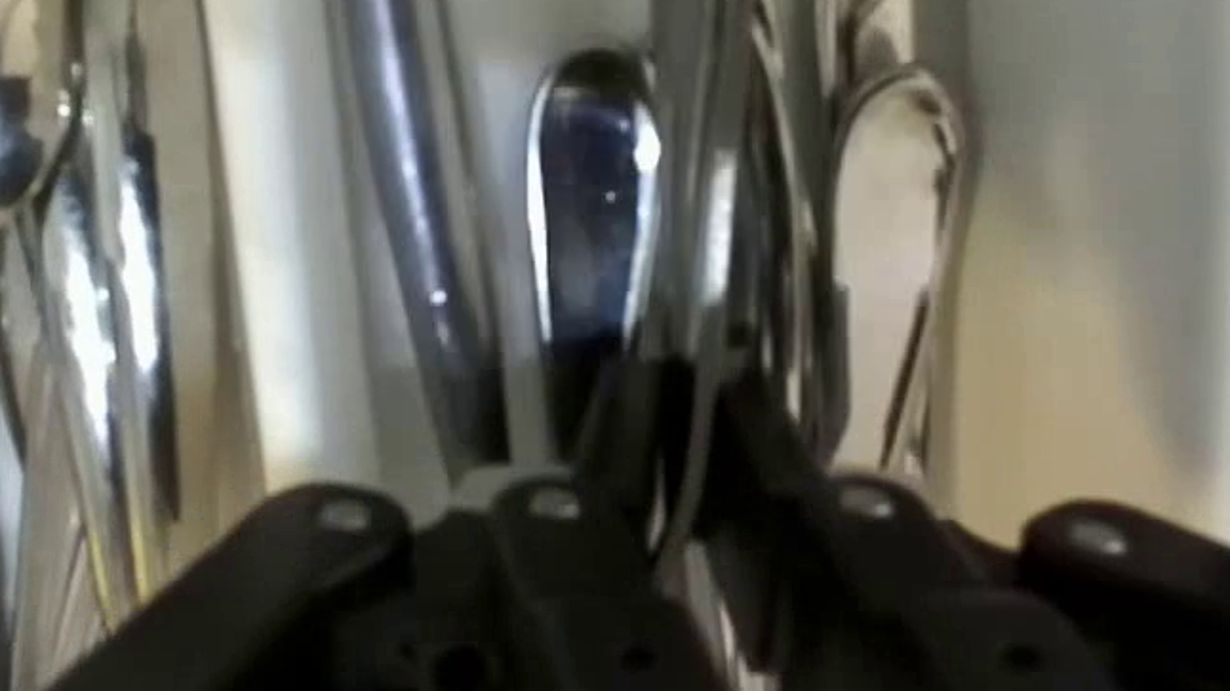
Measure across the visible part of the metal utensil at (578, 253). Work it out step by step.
Real size: about 1.4 cm
Endpoints: (532, 253), (650, 253)
Size in pixels = 650 - 532 = 118 px
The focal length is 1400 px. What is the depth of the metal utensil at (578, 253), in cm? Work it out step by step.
Depth = focal length * real size / size in pixels = 1400 * 1.4 / 118 = 16.6 cm
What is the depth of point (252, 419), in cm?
16.2
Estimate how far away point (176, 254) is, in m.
0.16
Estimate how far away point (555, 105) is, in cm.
16.7
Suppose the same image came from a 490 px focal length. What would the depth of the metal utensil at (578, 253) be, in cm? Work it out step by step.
Depth = focal length * real size / size in pixels = 490 * 1.4 / 118 = 5.8 cm
